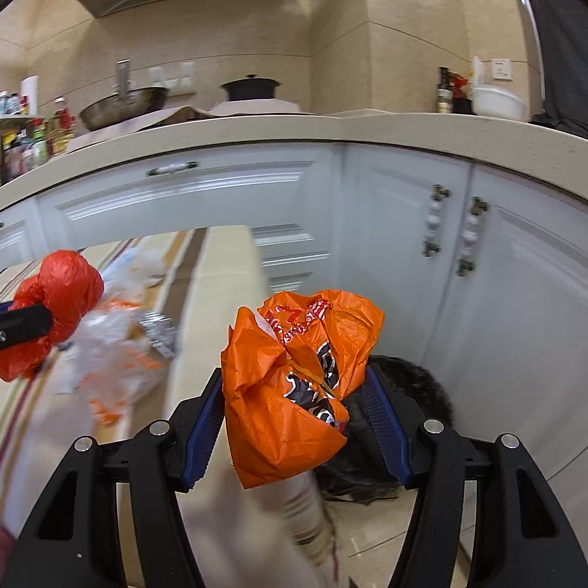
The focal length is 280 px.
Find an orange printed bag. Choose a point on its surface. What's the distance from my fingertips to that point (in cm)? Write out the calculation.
Where the fingertips would meet: pixel (297, 380), depth ≈ 12.9 cm
Orange printed bag: pixel (292, 358), depth ≈ 10.2 cm
Ahead = object depth - fingertip depth = 10.2 - 12.9 = -2.7 cm
Right of the fingertips ≈ -0.2 cm
Down from the fingertips ≈ -1.6 cm
Straight-line distance = sqrt(ahead^2 + right^2 + down^2) = sqrt((-2.7)^2 + (-0.2)^2 + (-1.6)^2) = 3.1 cm
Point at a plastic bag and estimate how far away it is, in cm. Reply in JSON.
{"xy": [66, 284], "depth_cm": 11.5}
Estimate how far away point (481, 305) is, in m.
0.340
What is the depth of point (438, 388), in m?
0.444
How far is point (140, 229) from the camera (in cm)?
58.0
